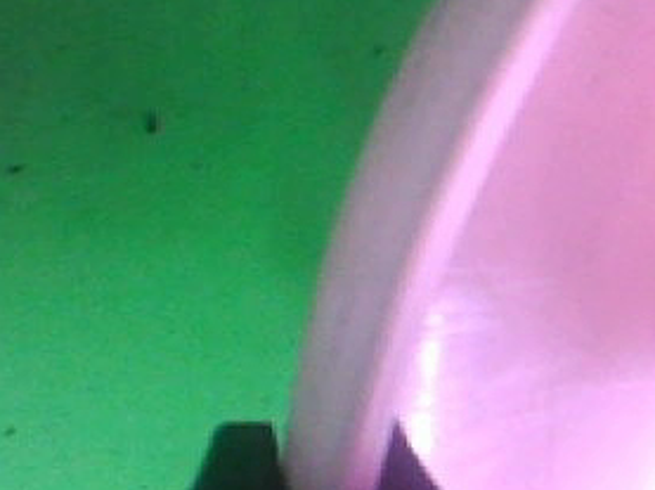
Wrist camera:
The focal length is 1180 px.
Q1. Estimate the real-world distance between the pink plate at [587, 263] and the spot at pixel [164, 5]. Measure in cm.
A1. 8.4 centimetres

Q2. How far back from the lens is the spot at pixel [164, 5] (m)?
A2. 0.177 metres

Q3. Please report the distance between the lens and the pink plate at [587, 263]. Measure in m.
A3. 0.123 metres

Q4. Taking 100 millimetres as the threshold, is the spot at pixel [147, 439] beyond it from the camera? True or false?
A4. true

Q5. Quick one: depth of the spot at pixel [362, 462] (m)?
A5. 0.101 metres

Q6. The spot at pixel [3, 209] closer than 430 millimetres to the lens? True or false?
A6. true

